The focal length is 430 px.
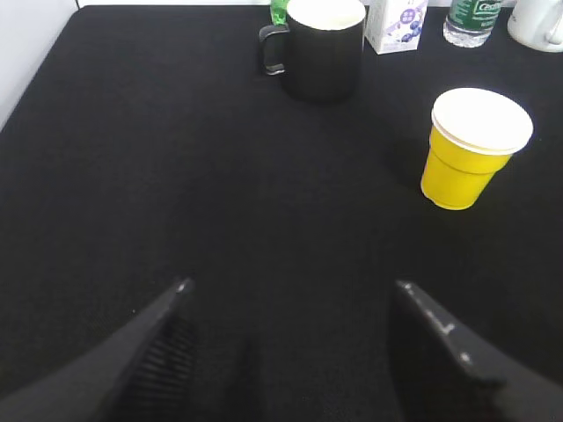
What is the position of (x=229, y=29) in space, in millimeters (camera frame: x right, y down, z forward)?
(-69, -221, 574)

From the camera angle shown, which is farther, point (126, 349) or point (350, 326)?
point (350, 326)

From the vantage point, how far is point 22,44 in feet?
1.734

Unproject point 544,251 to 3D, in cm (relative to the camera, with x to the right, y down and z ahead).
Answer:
(20.3, 4.3, 33.7)

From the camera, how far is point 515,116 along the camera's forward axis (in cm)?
31.8

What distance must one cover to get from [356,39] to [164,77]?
0.216 metres

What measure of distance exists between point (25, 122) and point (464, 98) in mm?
404

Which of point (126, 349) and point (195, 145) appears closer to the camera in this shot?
point (126, 349)

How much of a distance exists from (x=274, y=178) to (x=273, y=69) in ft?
0.541

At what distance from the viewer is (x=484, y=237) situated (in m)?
0.345

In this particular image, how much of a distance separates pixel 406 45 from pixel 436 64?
0.153 feet

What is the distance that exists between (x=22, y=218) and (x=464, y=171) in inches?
13.69

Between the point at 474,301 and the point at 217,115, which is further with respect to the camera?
the point at 217,115

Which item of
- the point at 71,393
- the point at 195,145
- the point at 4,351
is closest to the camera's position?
the point at 71,393

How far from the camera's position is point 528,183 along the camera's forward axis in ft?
1.282

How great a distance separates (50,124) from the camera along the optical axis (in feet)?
1.412

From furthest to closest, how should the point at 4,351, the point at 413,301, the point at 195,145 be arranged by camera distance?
the point at 195,145 > the point at 4,351 > the point at 413,301

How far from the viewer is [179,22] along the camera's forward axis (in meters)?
0.585

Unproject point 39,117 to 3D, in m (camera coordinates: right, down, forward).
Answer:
(-0.243, -0.079, 0.437)

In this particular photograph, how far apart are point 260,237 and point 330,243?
0.054m

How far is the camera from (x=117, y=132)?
423mm

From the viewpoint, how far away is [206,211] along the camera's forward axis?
35.7 cm

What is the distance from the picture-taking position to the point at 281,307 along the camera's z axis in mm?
299
